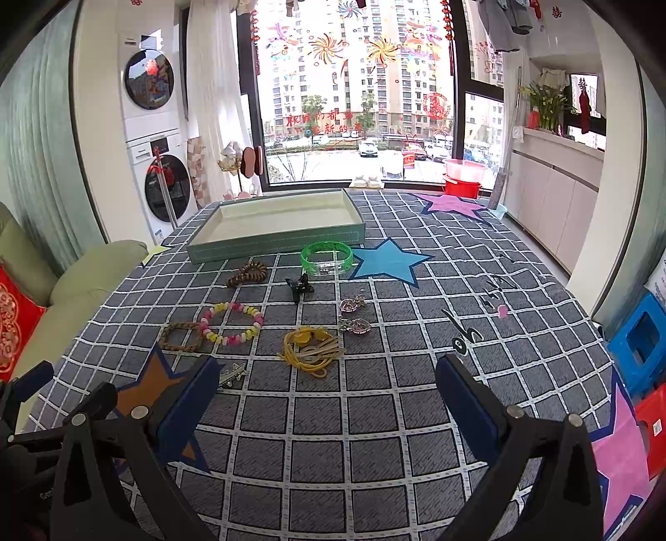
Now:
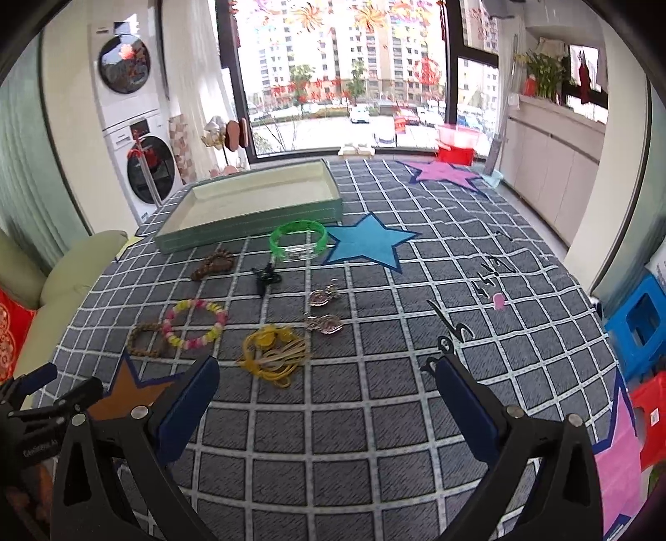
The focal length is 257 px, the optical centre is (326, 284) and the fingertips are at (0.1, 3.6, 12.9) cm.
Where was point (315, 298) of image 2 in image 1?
[346, 305]
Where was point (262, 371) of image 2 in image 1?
[300, 363]
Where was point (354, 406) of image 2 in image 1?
[385, 392]
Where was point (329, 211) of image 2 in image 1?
[353, 234]
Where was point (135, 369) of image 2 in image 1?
[168, 362]
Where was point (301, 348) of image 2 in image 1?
[336, 345]
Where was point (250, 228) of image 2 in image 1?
[280, 245]
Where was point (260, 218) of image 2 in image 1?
[290, 237]
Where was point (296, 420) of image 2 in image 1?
[333, 405]
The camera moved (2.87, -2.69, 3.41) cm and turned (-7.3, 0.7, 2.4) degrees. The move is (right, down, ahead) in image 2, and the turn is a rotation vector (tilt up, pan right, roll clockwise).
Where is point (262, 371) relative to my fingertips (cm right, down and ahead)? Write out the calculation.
In image 1: (300, 363)
Lens distortion: small
Without the rotation = (300, 363) rotated by (7.3, -0.7, -2.4) degrees = (300, 329)
Parallax in y = 329 - 371 = -42 px
Pixels from centre = 329 - 284 = 45 px
Depth = (focal length · move down - pixels from centre · move ahead) / parallax = (257 · (-2.69) - 45 · 3.41) / (-42) = (-691.33 - 153.45) / (-42) = -844.78 / (-42) = 20.1 cm
Right of the camera ≈ -5.3 cm
Down from the camera ≈ 7.3 cm
Offset = (right, down, depth) - fingertips = (-5.3, 7.3, 20.1) - (0.1, 3.6, 12.9) = (-5.4, 3.7, 7.2) cm
If I closed now, would that point be between the fingertips? no
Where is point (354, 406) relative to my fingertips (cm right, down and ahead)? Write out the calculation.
In image 1: (385, 392)
Lens distortion: small
Without the rotation = (385, 392) rotated by (7.3, -0.7, -2.4) degrees = (383, 353)
Parallax in y = 353 - 406 = -53 px
Pixels from centre = 353 - 284 = 69 px
Depth = (focal length · move down - pixels from centre · move ahead) / parallax = (257 · (-2.69) - 69 · 3.41) / (-53) = (-691.33 - 235.29) / (-53) = -926.62 / (-53) = 17.5 cm
Right of the camera ≈ 2.1 cm
Down from the camera ≈ 9.1 cm
Offset = (right, down, depth) - fingertips = (2.1, 9.1, 17.5) - (0.1, 3.6, 12.9) = (2.0, 5.5, 4.6) cm
If I closed now, would that point be between the fingertips? no
